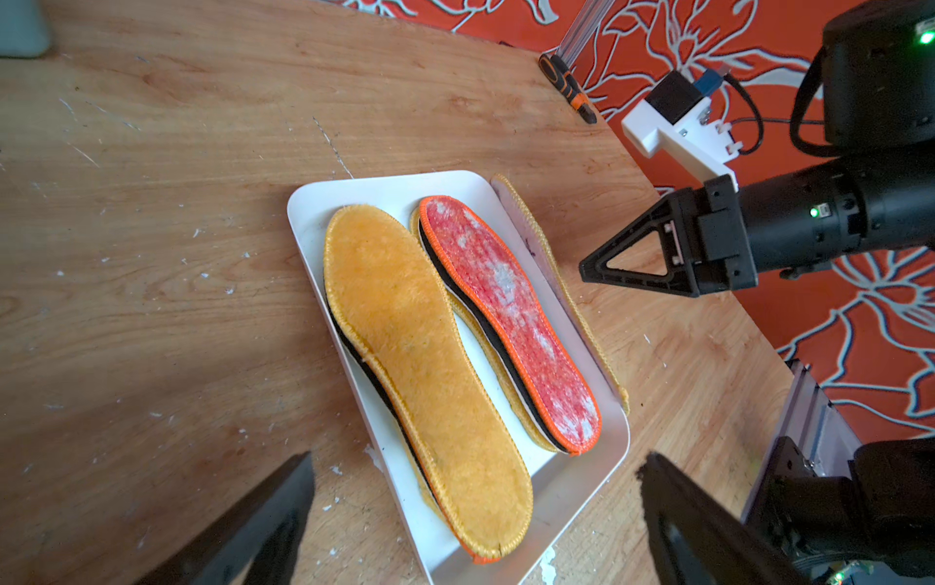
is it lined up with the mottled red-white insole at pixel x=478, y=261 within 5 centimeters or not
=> yes
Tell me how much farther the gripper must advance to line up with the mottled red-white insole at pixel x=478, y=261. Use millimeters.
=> 206 millimeters
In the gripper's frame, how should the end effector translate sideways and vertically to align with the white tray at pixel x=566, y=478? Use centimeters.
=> 7.2 centimeters right and 14.8 centimeters down
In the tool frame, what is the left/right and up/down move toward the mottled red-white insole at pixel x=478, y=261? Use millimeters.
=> 6 millimeters right and 27 millimeters down
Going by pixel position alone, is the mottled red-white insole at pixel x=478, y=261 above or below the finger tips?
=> above
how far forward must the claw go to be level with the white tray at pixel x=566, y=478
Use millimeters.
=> 97 millimeters
